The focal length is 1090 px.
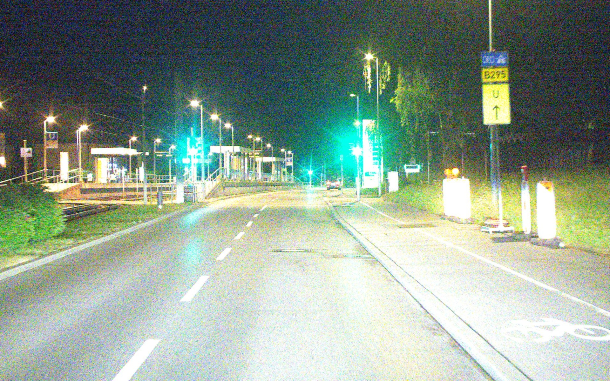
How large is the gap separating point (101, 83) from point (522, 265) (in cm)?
3336

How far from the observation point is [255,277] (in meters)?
16.5

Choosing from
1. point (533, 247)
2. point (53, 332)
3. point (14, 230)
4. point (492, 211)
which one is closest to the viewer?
point (53, 332)

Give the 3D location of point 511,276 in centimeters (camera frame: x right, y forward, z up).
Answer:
(293, 1531, -125)

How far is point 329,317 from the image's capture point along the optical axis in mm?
11818

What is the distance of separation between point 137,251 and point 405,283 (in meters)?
7.41

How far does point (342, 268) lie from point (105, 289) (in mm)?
4913

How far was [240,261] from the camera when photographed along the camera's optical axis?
1922 centimetres

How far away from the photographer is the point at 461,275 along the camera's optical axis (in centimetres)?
1558

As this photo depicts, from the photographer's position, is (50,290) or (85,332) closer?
(85,332)

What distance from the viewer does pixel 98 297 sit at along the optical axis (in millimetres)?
13502

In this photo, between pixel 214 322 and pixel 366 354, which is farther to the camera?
pixel 214 322

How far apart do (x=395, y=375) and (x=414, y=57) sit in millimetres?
54063

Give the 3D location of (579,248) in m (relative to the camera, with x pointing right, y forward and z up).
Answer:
(4.89, 19.25, -1.09)

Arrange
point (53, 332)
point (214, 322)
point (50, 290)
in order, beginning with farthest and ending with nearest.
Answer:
point (50, 290), point (214, 322), point (53, 332)

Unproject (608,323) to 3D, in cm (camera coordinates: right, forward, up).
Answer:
(295, 1049, -131)

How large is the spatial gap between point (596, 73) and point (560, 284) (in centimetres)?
3039

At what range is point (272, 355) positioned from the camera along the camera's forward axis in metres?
9.36

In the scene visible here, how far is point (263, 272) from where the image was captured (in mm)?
17202

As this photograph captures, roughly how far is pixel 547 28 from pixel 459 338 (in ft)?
114

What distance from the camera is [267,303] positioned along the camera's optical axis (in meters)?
13.2

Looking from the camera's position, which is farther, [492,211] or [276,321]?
[492,211]

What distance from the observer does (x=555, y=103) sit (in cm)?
4289
